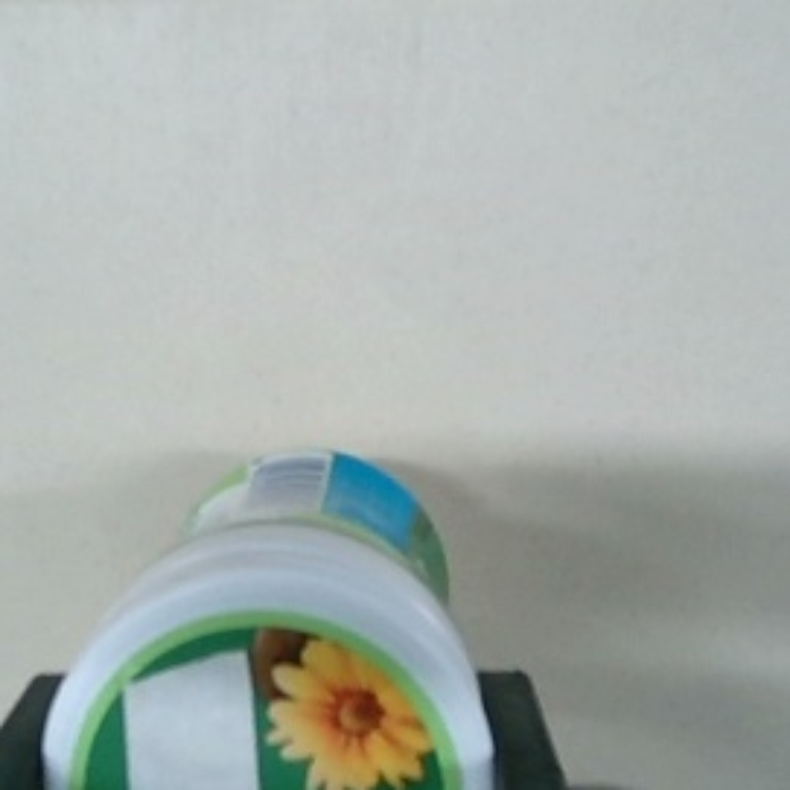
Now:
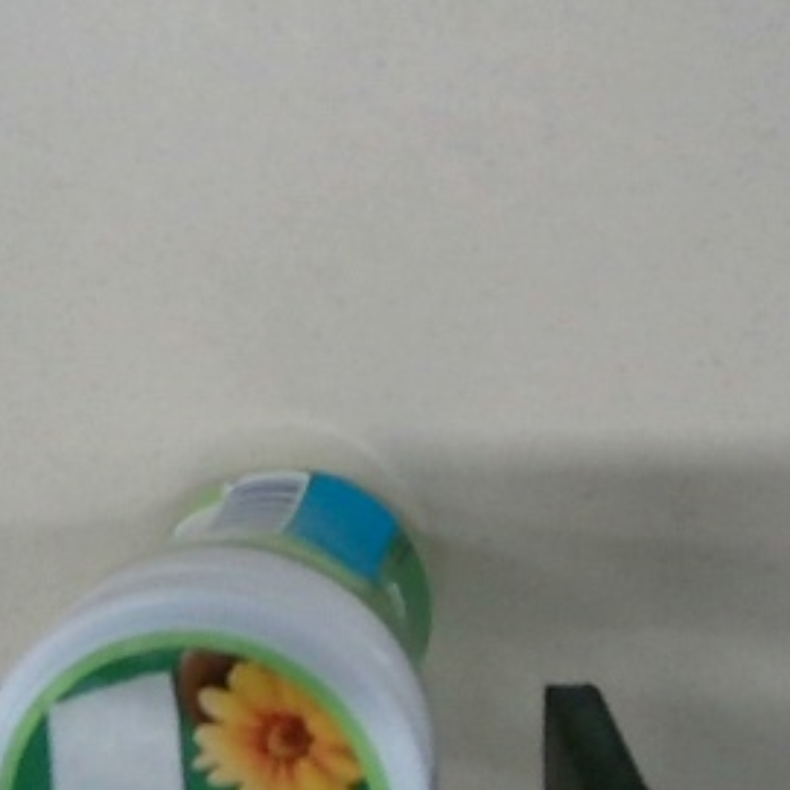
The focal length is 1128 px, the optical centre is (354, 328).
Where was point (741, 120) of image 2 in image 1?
[622, 255]
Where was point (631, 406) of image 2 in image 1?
[524, 497]
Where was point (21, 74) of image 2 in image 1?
[6, 197]
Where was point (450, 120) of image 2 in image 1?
[373, 248]
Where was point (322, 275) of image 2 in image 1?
[261, 378]
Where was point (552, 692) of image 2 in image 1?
on the gripper
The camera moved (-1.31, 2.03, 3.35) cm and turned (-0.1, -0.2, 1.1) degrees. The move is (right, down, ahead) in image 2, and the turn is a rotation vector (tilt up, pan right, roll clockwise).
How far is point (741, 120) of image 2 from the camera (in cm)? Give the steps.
Same point in image 1: (622, 255)
Lens distortion: small
With the camera's turn undone = (622, 255) rotated by (0.1, 0.2, -1.1) degrees = (625, 248)
Shift in y = 248 − 120 = 128 px
Pixels from centre = 248 − 328 = -80 px
Depth = (focal length × move down − pixels from centre × move ahead) / shift = (1128 × 2.03 − (-80) × 3.35) / 128 = (2289.84 − (-268)) / 128 = 2557.84 / 128 = 20.0 cm
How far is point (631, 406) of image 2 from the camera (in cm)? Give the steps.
Same point in image 1: (524, 497)
Lens distortion: small
With the camera's turn undone = (524, 497) rotated by (0.1, 0.2, -1.1) degrees = (531, 492)
Shift in x = 531 − 631 = -100 px
Pixels from centre = 531 − 354 = 177 px
Depth = (focal length × move right − pixels from centre × move ahead) / shift = (1128 × (-1.31) − 177 × 3.35) / (-100) = (-1477.68 − 592.95) / (-100) = -2070.63 / (-100) = 20.7 cm
